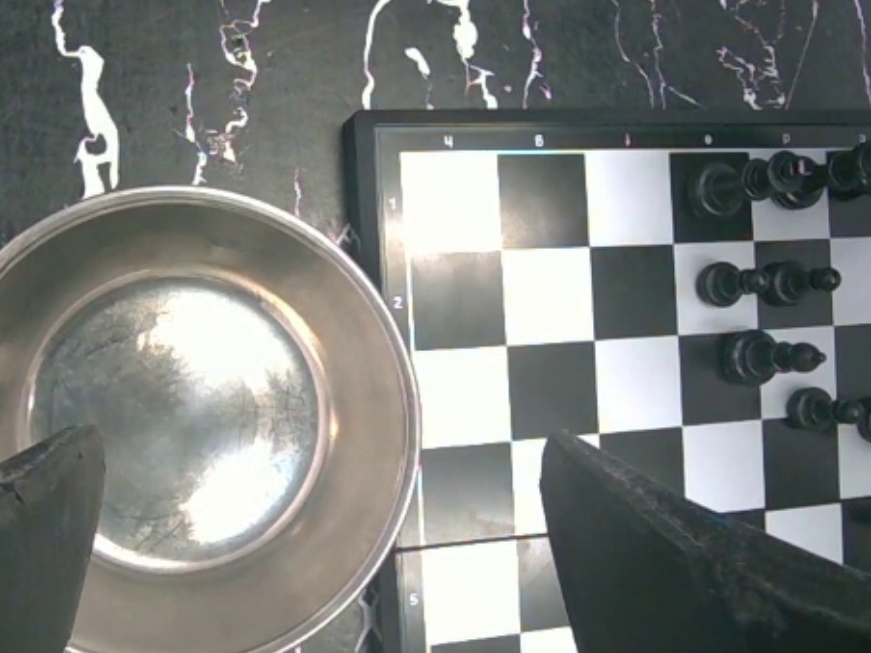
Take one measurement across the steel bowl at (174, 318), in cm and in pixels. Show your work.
Real size ≈ 13.7 cm
Edge pixels: (20, 237), (336, 612)
Size in the image = √((336 - 20)² + (612 - 237)²) = 490 px
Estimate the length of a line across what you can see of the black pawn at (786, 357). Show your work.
Real size ≈ 3.3 cm
Edge pixels: (723, 357), (823, 357)
Size in the image = 823 - 723 = 100 px
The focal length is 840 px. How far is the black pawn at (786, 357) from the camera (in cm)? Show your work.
Depth = focal length · real size / size in the image = 840 · 3.3 / 100 = 27.7 cm
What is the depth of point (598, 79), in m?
0.300
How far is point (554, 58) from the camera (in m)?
0.296
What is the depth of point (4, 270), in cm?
22.3
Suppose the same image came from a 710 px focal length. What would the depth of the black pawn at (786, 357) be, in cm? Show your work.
Depth = focal length · real size / size in the image = 710 · 3.3 / 100 = 23.4 cm
